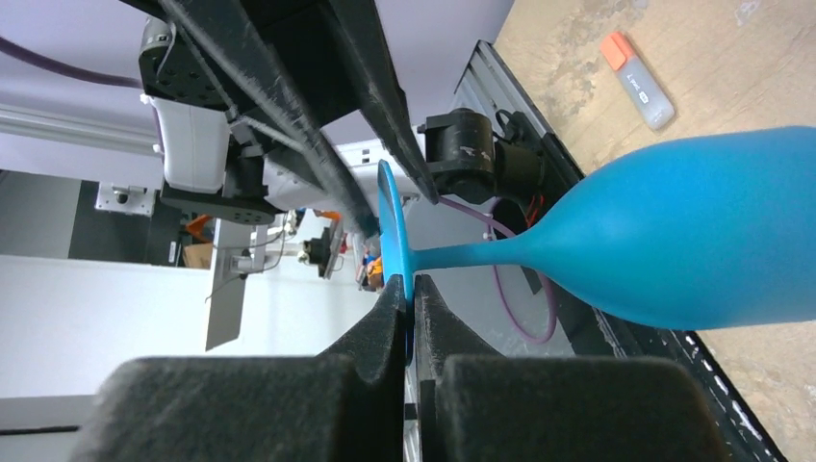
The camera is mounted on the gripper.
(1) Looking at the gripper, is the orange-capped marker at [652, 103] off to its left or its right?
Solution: right
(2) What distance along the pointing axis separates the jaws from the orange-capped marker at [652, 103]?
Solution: 233mm
